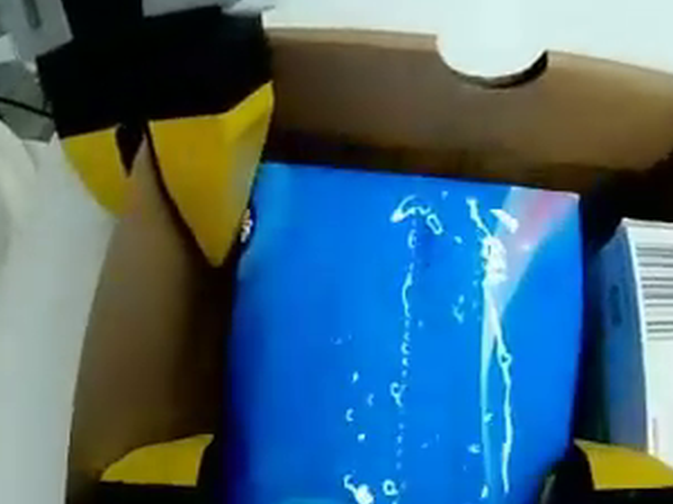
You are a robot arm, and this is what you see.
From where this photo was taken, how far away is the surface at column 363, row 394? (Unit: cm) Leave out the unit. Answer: 10.1
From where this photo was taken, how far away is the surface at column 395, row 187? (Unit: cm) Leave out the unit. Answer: 12.1
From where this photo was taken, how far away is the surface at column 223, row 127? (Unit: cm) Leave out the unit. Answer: 9.1
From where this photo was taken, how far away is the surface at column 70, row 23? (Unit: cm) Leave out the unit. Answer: 8.2
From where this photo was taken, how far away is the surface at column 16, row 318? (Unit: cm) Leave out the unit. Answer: 17.6
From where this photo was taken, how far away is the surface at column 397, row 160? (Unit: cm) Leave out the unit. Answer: 14.2
